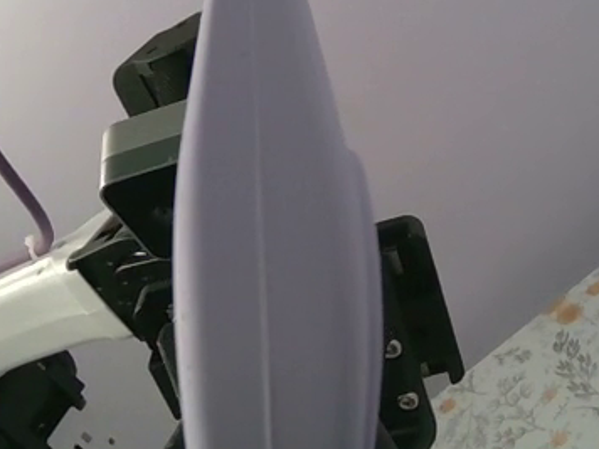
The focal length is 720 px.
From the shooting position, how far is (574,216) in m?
0.845

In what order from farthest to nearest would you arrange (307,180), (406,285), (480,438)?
(480,438), (406,285), (307,180)

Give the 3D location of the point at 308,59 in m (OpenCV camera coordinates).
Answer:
(0.001, -0.017, 0.072)

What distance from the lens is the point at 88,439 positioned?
0.537 m

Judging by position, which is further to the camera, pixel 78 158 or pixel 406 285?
pixel 78 158

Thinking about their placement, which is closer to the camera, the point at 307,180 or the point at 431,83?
the point at 307,180

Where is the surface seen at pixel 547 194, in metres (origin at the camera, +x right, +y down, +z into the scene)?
(0.283, -0.036, 0.834)

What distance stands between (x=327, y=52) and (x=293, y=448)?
2.423 feet

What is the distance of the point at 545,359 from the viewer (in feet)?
2.475

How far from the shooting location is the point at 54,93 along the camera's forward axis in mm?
766

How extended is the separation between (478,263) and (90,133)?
18.49 inches

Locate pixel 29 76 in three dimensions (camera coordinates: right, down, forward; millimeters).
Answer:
(-291, -160, 759)

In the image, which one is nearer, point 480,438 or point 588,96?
point 480,438

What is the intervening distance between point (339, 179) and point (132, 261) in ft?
0.910

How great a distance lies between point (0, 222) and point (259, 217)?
0.823 m

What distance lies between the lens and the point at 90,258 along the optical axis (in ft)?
1.141

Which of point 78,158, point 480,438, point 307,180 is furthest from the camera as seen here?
point 78,158

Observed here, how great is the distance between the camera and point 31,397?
0.510 meters

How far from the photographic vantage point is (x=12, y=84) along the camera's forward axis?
761 mm

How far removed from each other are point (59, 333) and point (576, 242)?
2.105 ft

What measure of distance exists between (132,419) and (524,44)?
0.641 meters

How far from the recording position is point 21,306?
16.07 inches

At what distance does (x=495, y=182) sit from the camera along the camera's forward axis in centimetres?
82.7
